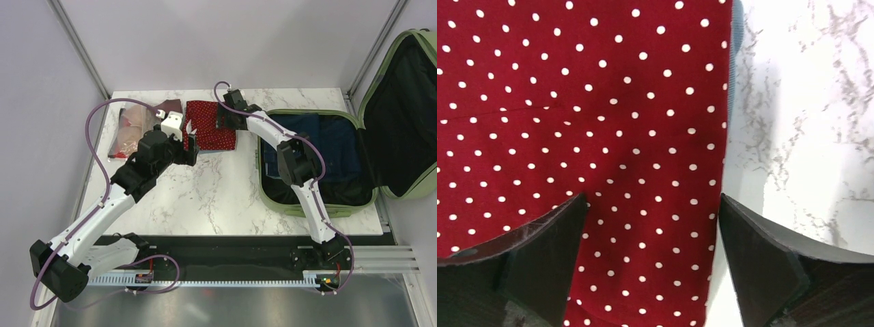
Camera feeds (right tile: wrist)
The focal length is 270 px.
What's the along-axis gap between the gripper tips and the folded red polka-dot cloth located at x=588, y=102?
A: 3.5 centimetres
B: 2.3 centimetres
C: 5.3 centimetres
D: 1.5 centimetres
A
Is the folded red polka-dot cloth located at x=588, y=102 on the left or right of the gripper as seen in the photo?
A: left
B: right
A
